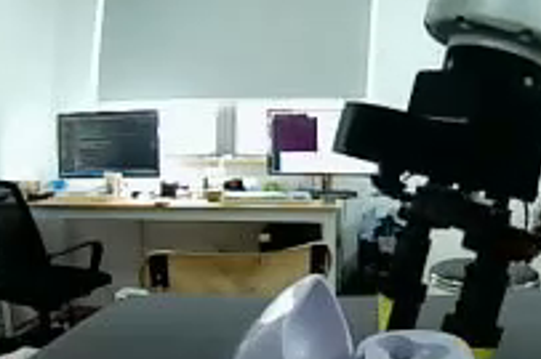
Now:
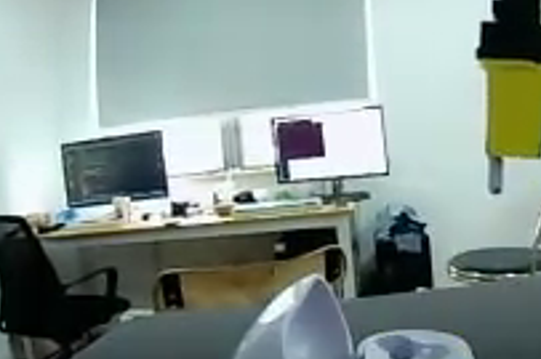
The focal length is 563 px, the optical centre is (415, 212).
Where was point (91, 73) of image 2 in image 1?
[95, 46]
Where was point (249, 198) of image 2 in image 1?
[238, 185]
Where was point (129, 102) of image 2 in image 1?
[128, 78]
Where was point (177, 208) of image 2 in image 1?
[166, 189]
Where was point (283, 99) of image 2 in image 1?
[281, 91]
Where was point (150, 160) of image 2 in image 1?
[144, 139]
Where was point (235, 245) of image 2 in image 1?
[222, 231]
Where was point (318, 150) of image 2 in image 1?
[311, 144]
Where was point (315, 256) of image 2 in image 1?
[302, 250]
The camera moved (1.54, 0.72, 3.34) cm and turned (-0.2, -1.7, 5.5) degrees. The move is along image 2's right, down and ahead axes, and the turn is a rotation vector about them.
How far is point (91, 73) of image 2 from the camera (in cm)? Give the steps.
Match in image 1: (95, 46)
Lens distortion: too large to triangulate
Estimated depth ≈ 268.6 cm
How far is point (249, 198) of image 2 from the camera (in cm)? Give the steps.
Match in image 1: (238, 185)
Lens distortion: too large to triangulate
Estimated depth ≈ 251.7 cm
